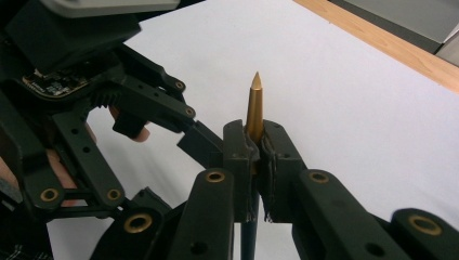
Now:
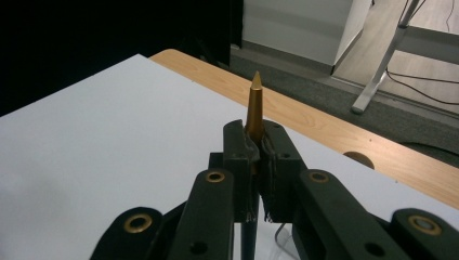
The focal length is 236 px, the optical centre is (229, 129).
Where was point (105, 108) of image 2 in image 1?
[234, 34]
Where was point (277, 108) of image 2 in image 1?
[433, 73]
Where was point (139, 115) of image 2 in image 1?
[273, 48]
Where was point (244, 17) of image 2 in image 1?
out of view
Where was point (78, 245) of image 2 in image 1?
hidden
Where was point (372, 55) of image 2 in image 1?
out of view
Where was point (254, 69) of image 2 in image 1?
hidden
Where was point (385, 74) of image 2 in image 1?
out of view
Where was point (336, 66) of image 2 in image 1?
[445, 44]
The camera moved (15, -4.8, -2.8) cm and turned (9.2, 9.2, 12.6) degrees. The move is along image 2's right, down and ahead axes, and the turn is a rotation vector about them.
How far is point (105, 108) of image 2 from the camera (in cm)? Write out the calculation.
Same point in image 1: (234, 34)
Lens distortion: small
Without the rotation = (234, 34) rotated by (-9.2, -9.2, -12.6) degrees = (181, 80)
Parallax in x = 181 - 105 = 76 px
Pixels from centre = 181 - 229 = -48 px
Depth = (focal length × move right - pixels from centre × move ahead) / parallax = (236 × 15 - (-48) × (-2.8)) / 76 = (3540 - 134.4) / 76 = 3405.6 / 76 = 44.8 cm
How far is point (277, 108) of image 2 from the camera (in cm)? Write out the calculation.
Same point in image 1: (433, 73)
Lens distortion: small
Without the rotation = (433, 73) rotated by (-9.2, -9.2, -12.6) degrees = (359, 82)
Parallax in x = 359 - 277 = 82 px
Pixels from centre = 359 - 229 = 130 px
Depth = (focal length × move right - pixels from centre × move ahead) / parallax = (236 × 15 - 130 × (-2.8)) / 82 = (3540 - (-364)) / 82 = 3904 / 82 = 47.6 cm
